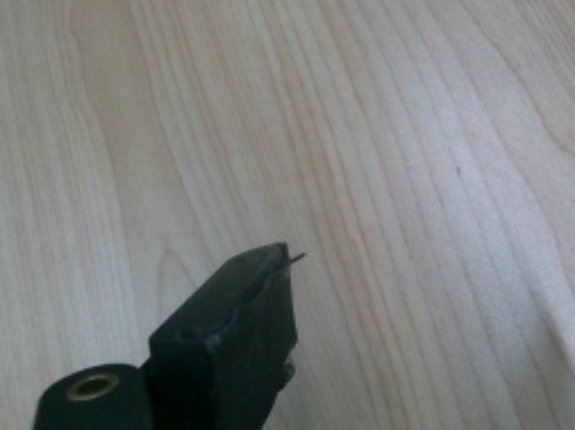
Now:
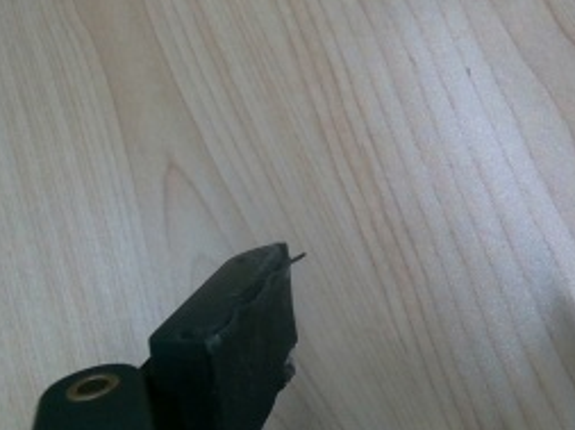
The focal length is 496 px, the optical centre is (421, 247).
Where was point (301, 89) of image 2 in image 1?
[297, 181]
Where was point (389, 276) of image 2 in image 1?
[373, 373]
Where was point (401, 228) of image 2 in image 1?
[387, 325]
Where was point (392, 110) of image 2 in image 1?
[383, 206]
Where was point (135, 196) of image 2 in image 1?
[130, 281]
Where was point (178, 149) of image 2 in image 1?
[175, 235]
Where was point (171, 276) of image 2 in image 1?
hidden
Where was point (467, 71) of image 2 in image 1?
[457, 171]
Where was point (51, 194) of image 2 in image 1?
[49, 274]
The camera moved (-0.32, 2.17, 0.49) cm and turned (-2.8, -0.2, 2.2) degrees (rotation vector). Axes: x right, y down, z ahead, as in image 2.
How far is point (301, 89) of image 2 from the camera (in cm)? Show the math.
Match in image 1: (297, 181)
Lens distortion: small
With the camera's turn undone = (297, 181) rotated by (2.8, 0.2, -2.2) degrees = (295, 161)
Shift in y = 161 - 89 = 72 px
Pixels from centre = 161 - 247 = -86 px
Depth = (focal length * move down - pixels from centre * move ahead) / shift = (496 * 2.17 - (-86) * 0.49) / 72 = (1076.32 - (-42.14)) / 72 = 1118.46 / 72 = 15.5 cm
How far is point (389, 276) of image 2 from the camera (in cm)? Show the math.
Match in image 1: (373, 373)
Lens distortion: small
With the camera's turn undone = (373, 373) rotated by (2.8, 0.2, -2.2) degrees = (380, 349)
Shift in y = 349 - 276 = 73 px
Pixels from centre = 349 - 247 = 102 px
Depth = (focal length * move down - pixels from centre * move ahead) / shift = (496 * 2.17 - 102 * 0.49) / 73 = (1076.32 - 49.98) / 73 = 1026.34 / 73 = 14.1 cm
